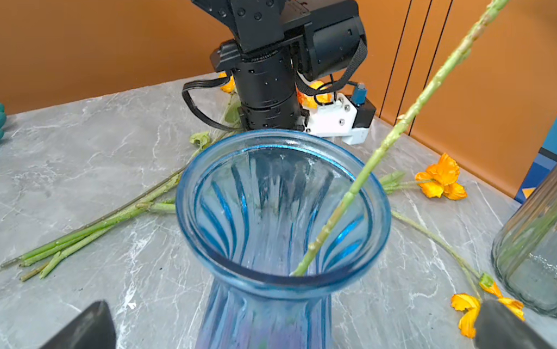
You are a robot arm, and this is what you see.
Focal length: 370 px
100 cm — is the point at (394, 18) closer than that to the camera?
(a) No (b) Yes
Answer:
b
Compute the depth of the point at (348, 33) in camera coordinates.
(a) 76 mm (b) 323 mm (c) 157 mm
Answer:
b
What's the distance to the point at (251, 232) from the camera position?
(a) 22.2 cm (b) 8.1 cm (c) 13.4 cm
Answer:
a
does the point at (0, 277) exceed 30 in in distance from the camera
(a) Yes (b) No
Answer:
b
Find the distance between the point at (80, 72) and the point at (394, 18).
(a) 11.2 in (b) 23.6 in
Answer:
b
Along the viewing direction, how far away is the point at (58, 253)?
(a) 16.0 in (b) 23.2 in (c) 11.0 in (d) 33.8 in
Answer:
a
